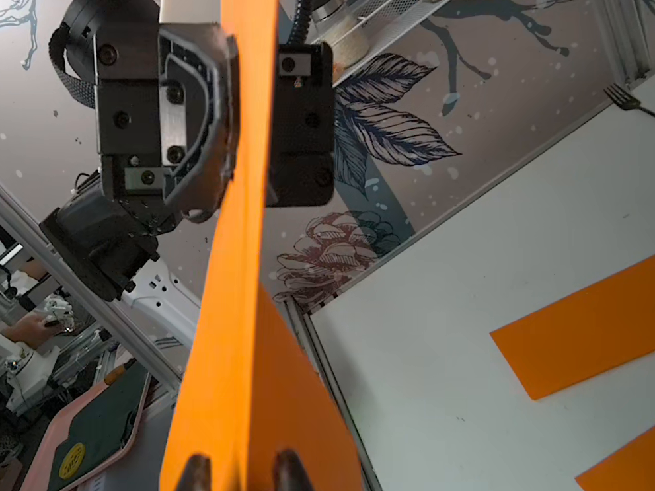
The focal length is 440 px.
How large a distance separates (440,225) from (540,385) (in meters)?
0.360

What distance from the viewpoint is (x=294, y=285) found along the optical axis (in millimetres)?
920

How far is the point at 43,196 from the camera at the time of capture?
2.255 feet

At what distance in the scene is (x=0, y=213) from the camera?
649 mm

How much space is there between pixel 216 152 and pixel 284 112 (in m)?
0.063

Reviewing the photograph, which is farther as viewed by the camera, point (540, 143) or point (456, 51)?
point (540, 143)

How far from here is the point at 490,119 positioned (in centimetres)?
89.2

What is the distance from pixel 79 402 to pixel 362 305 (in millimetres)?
767

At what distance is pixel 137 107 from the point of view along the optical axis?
0.166 m

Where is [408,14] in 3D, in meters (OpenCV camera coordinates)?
(0.111, -0.314, 0.668)

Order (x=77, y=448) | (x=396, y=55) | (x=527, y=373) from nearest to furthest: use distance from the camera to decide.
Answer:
1. (x=527, y=373)
2. (x=396, y=55)
3. (x=77, y=448)

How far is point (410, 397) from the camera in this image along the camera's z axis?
0.630 m

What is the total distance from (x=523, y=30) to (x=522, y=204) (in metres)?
0.295

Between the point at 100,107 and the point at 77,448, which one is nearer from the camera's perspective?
the point at 100,107

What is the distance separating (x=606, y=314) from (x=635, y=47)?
0.538m

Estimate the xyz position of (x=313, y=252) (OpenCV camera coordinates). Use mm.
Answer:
(-34, 10, 901)

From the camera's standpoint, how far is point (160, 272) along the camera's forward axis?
521 millimetres

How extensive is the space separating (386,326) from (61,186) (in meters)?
0.584

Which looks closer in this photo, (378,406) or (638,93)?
(378,406)

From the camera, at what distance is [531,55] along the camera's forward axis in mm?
864

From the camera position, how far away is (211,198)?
158 mm

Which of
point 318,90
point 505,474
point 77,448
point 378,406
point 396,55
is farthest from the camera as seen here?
point 77,448

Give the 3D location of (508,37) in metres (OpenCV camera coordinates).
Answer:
(0.304, -0.340, 0.839)
